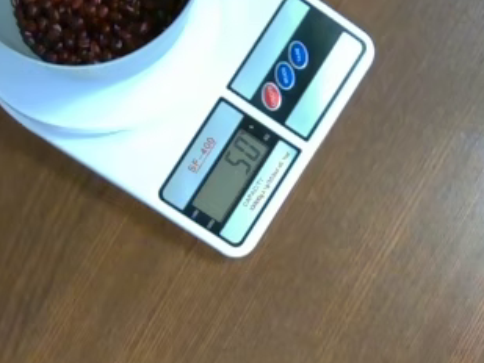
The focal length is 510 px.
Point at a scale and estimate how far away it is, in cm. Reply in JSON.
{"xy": [199, 132], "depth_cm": 28.8}
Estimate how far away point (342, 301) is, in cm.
30.4
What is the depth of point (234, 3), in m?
0.289
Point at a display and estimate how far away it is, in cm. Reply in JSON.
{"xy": [242, 158], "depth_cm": 29.1}
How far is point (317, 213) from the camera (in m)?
0.307
